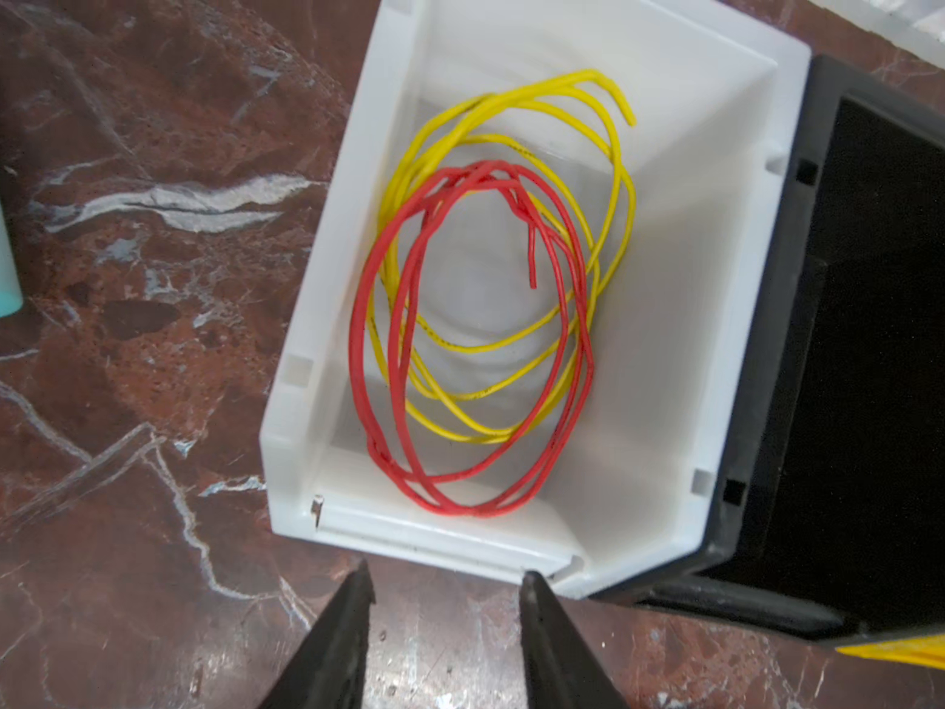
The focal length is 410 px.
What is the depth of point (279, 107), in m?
0.171
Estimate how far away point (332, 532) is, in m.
0.141
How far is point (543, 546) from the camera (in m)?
0.143
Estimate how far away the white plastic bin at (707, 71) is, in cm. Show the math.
True size ≈ 12.1 cm
Opposite edges: (319, 227), (749, 324)
Size in the image = √((749 - 319)² + (324 - 227)²) = 441 px
Depth = focal length × true size / size in the image = 410 × 12.1 / 441 = 11.2 cm
